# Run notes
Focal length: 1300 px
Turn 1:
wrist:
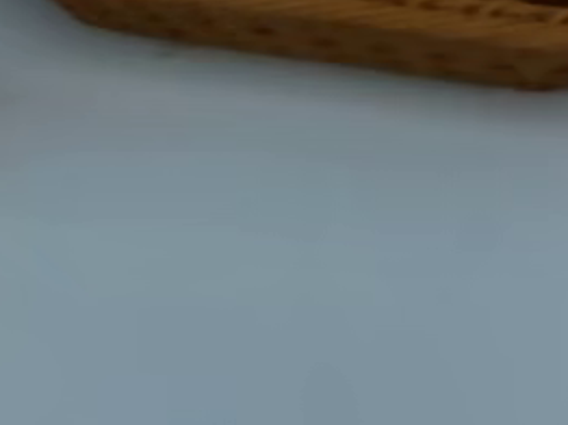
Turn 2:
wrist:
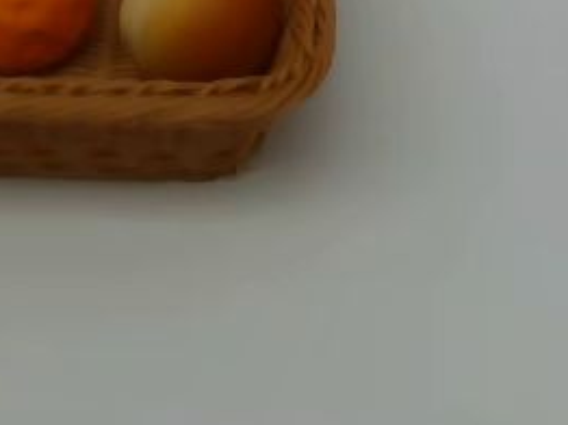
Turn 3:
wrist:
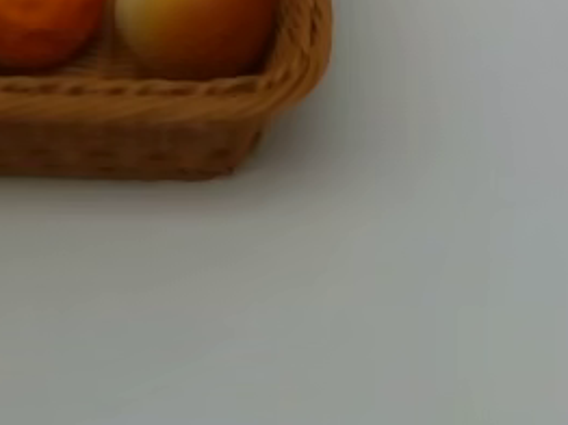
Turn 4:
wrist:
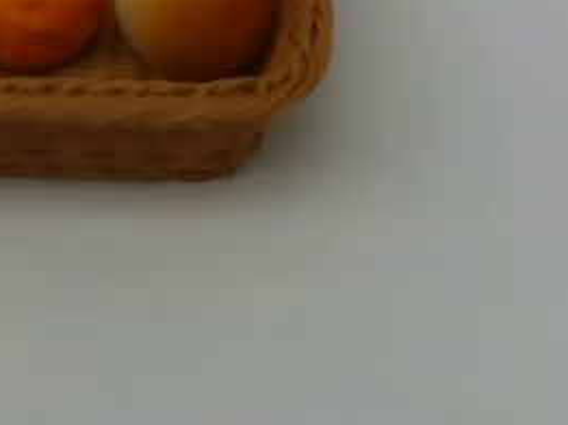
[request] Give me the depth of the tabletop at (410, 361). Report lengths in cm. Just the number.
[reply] 48.9
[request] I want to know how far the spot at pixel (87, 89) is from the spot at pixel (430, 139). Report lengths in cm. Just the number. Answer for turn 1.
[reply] 15.1
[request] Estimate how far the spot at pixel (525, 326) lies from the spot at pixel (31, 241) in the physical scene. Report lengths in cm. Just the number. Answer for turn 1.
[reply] 19.8
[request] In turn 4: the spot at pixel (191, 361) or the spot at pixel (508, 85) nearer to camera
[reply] spot at pixel (191, 361)
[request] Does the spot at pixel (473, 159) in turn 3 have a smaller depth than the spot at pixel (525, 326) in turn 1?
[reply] No.
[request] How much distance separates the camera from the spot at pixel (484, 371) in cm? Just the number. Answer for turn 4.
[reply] 48.6
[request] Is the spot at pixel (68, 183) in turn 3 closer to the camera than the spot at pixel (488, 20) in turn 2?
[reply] Yes.
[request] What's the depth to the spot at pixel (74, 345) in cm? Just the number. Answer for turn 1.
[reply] 49.4
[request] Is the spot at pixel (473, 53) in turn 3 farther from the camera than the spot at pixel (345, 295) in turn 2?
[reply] Yes.
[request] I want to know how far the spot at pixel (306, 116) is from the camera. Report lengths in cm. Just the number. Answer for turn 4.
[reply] 59.4
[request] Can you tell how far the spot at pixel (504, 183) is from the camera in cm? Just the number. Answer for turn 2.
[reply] 56.3
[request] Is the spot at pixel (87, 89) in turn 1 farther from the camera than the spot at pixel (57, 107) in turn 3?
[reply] Yes.
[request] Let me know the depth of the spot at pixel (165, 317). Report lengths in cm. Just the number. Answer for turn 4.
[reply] 50.2
